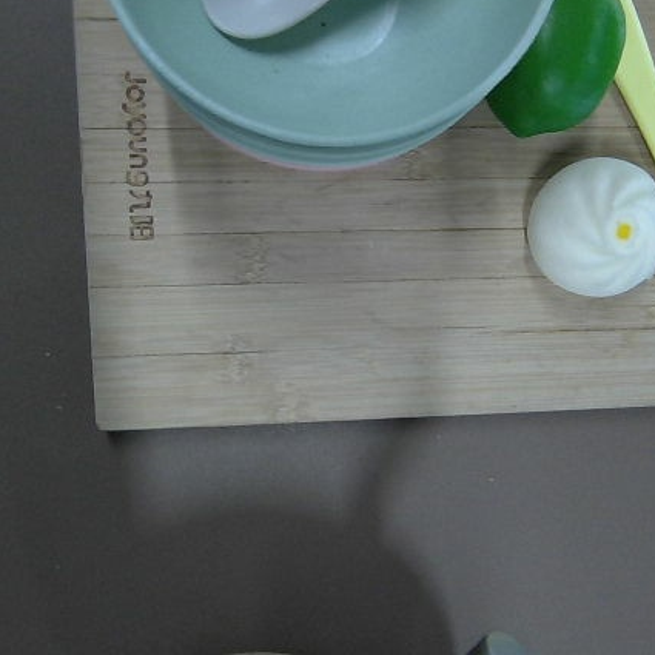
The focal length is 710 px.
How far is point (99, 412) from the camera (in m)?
0.32
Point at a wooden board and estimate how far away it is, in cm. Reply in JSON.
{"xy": [313, 332], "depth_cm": 32.0}
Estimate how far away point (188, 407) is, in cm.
31.8
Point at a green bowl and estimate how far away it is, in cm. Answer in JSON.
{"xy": [329, 8], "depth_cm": 25.2}
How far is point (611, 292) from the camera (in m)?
0.31
